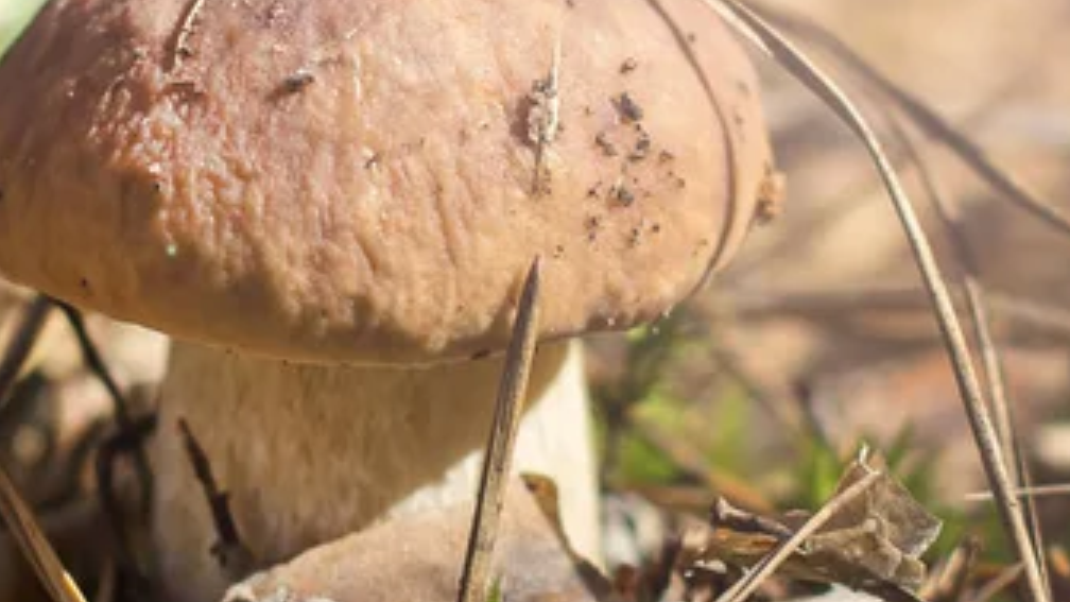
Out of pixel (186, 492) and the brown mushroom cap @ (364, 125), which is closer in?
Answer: The brown mushroom cap @ (364, 125) is nearer.
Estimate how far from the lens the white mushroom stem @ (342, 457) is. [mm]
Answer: The camera is 217 mm from the white mushroom stem @ (342, 457).
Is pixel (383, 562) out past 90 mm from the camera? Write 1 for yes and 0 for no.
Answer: 1
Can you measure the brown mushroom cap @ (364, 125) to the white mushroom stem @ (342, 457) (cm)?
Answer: Looks like 3.6 cm.
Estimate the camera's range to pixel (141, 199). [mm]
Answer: 194 mm, roughly.
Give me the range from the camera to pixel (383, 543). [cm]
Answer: 21.1 cm from the camera.
